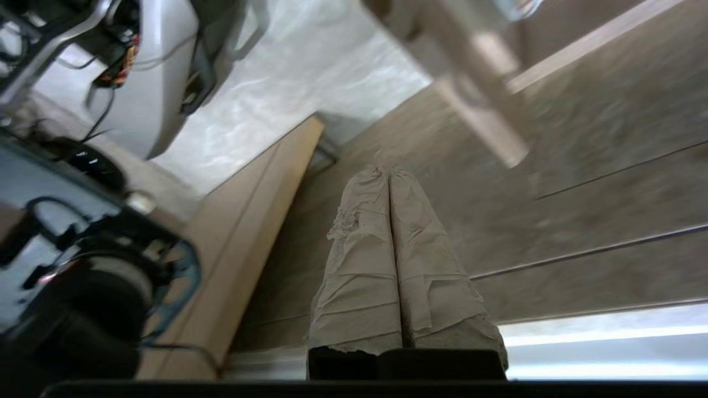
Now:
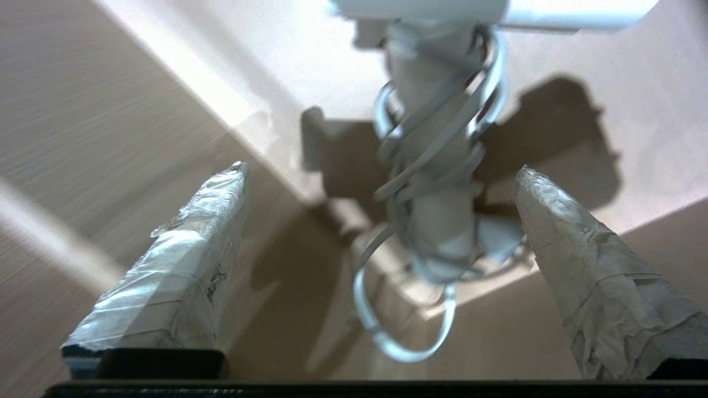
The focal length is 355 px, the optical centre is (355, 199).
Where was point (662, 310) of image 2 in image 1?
on the gripper
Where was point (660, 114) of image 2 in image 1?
out of view
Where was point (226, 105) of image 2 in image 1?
out of view
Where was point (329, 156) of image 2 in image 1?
out of view
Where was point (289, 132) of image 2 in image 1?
out of view
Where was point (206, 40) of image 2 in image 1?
out of view
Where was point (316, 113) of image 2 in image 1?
out of view
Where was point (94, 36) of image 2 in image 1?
out of view
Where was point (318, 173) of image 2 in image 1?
out of view
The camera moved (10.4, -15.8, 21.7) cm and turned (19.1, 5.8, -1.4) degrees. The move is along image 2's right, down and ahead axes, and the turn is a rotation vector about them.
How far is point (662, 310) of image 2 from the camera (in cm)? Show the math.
Same point in image 1: it moves with the camera, so can't triangulate
Depth by eye ≈ 6.8 cm
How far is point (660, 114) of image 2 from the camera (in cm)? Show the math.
Same point in image 1: out of view, so can't triangulate
Depth by eye ≈ 19.1 cm
